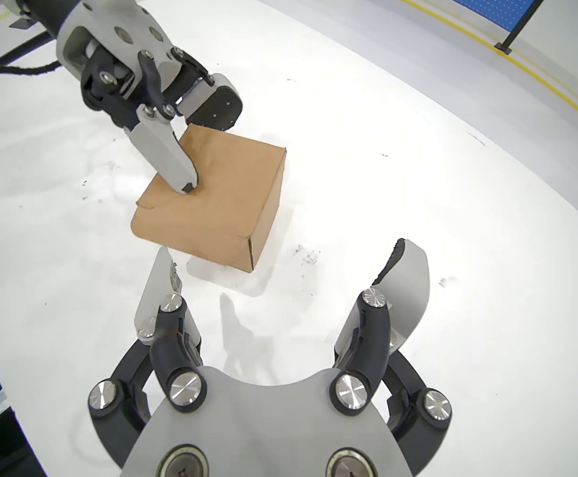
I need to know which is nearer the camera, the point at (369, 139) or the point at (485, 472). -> point at (485, 472)
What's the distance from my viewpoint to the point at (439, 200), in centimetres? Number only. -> 26.5
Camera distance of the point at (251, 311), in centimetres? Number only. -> 20.1
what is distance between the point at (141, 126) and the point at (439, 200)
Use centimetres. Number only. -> 29.4
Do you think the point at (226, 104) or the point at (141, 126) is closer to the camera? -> point at (141, 126)
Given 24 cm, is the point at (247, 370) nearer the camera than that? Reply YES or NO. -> YES.
